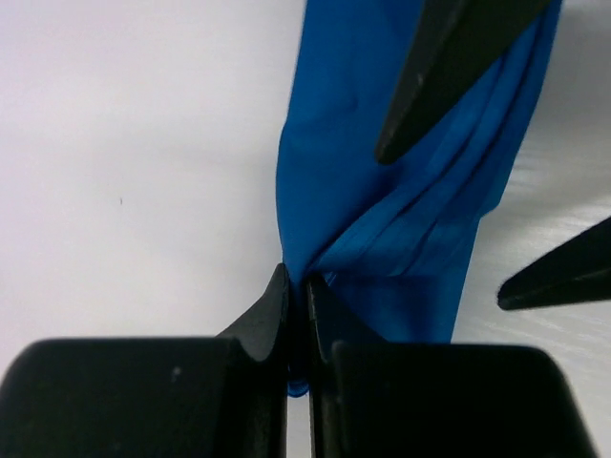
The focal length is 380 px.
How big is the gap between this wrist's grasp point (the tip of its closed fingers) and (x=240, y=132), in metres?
0.071

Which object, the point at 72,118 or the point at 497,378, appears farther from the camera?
the point at 72,118

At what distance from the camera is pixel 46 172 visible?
218mm

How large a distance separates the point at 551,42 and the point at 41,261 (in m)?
0.275

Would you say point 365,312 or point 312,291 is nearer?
point 312,291

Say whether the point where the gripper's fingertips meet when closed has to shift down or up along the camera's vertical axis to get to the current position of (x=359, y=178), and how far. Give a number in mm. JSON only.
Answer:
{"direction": "up", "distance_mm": 37}

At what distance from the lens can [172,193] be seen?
185mm

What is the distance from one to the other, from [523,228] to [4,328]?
0.305m

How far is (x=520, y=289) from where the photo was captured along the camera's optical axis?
80 mm

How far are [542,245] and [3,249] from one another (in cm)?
29.8

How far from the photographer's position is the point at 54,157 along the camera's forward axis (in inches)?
8.45

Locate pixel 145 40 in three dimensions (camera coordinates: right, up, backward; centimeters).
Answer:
(-8.0, 9.5, -18.4)

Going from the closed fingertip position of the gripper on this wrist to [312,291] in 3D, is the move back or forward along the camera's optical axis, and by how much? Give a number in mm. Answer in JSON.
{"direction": "back", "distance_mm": 32}

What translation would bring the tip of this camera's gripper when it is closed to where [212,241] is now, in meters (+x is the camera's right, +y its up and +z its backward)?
(-0.041, 0.013, -0.029)

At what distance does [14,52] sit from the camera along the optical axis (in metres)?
0.221

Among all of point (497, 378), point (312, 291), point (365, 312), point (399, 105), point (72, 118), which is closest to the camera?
point (497, 378)

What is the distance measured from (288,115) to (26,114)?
0.175 m

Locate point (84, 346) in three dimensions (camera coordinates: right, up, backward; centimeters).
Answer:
(-2.1, -1.1, -3.4)

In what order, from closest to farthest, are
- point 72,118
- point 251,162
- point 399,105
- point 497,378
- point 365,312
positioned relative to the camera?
point 497,378 < point 399,105 < point 365,312 < point 251,162 < point 72,118

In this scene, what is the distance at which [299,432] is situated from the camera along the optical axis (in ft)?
0.556

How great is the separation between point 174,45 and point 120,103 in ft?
0.141

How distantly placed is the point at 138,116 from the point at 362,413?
196 millimetres

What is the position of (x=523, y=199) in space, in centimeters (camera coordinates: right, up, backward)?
(7.6, 1.1, -13.0)

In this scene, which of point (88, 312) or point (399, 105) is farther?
point (88, 312)

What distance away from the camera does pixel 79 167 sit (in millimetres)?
207

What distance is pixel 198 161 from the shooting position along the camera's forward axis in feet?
0.584

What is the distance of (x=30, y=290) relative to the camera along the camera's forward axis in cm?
23.2
